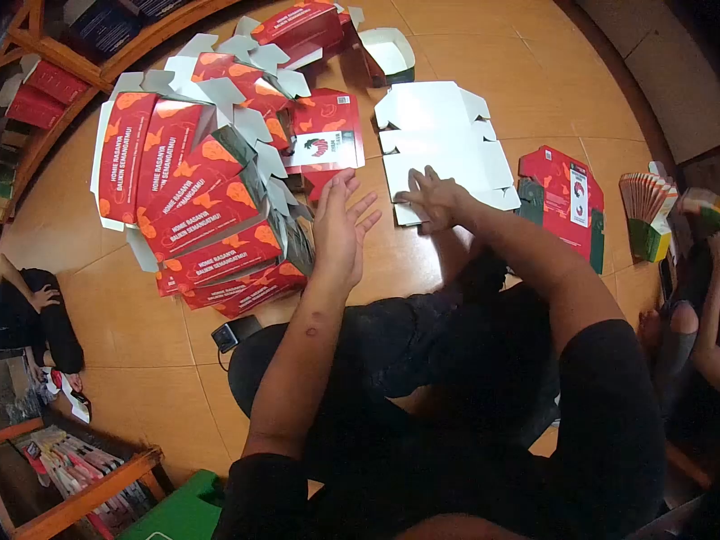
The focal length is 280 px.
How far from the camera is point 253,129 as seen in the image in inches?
13.60

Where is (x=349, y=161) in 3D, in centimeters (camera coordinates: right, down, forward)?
(-1.7, -20.6, 49.9)

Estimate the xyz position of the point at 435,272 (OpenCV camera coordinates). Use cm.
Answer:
(16.1, 0.5, 57.9)

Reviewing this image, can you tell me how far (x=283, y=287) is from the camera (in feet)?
1.418

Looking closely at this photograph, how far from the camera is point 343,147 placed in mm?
495

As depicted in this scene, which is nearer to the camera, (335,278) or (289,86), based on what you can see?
(335,278)

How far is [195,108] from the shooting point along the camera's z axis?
0.779 feet

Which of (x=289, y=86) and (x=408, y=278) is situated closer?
(x=289, y=86)

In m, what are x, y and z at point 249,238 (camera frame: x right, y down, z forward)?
(-0.141, -0.040, 0.333)

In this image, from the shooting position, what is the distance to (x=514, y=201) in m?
0.539

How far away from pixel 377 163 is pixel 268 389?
503 millimetres

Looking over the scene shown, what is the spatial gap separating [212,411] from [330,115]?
80.5 cm

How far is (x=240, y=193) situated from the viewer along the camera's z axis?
0.296 m

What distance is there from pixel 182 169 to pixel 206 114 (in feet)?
0.367

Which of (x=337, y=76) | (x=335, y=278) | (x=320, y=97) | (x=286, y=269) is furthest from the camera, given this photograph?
(x=337, y=76)

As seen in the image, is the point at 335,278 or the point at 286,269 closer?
the point at 335,278

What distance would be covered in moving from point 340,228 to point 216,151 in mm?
169

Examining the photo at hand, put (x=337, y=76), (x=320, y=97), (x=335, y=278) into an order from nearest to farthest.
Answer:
(x=335, y=278) < (x=320, y=97) < (x=337, y=76)

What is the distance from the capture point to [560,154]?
0.544m

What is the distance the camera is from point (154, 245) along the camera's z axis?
11.84 inches

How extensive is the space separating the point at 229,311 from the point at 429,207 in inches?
16.12

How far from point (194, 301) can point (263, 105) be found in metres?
0.327

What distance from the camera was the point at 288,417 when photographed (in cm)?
29.8
